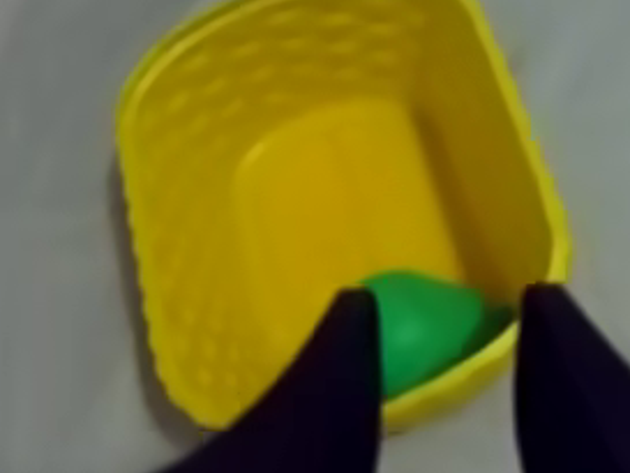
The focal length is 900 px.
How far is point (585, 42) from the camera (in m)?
0.565
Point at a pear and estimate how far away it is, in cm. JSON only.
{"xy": [435, 344], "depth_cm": 40.9}
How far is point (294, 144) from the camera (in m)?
0.549
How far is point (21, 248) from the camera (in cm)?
54.3
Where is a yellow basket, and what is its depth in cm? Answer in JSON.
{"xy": [185, 224], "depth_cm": 47.3}
